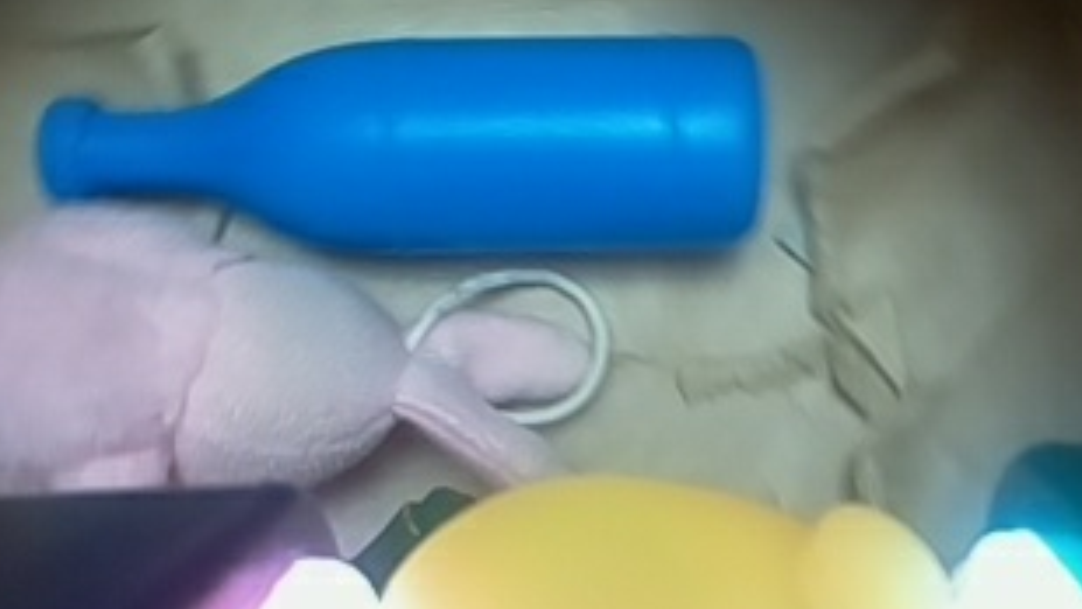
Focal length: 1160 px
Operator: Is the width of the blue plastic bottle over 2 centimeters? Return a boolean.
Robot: true
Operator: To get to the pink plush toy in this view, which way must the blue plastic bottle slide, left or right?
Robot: left
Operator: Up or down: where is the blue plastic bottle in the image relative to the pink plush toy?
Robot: up
